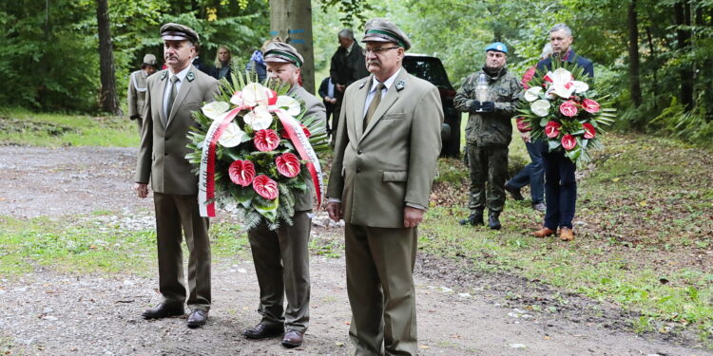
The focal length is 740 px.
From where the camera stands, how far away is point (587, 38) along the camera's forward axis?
20.0 meters

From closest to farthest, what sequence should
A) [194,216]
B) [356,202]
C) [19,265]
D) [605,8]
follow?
[356,202] < [194,216] < [19,265] < [605,8]

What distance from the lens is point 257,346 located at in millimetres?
5203

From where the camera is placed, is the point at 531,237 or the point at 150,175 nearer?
the point at 150,175

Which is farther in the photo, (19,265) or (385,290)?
(19,265)

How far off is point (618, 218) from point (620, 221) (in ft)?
0.64

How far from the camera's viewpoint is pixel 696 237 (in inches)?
357

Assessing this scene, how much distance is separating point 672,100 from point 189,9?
16928mm

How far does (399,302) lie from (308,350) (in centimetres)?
89

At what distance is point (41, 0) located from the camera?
23.1 metres

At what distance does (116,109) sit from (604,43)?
49.3 ft

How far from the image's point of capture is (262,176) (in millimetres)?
4934

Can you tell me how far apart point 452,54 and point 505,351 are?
31810 mm

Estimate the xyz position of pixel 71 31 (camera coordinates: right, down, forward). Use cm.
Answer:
(-918, -472, 2392)

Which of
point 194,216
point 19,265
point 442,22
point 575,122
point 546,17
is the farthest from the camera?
point 442,22

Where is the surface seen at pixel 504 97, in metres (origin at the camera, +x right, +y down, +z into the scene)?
(1.86, -1.02, 9.34)

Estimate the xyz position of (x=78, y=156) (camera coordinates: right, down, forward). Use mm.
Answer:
(-5993, -471, 15984)

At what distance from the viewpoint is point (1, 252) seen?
772cm

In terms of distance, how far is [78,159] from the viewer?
15516mm

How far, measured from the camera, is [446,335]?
5594 mm

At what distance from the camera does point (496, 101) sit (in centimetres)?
934

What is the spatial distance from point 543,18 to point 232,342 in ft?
68.9

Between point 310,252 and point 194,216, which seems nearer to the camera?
point 194,216
